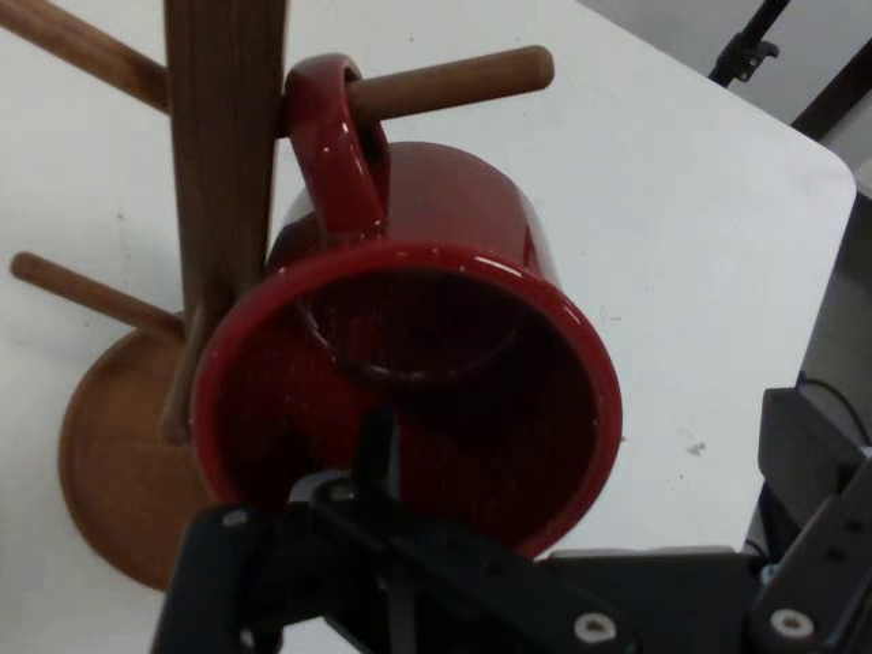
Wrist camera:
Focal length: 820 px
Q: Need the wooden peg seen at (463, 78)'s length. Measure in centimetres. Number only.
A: 4.3
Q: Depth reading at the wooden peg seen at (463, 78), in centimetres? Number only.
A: 17.1
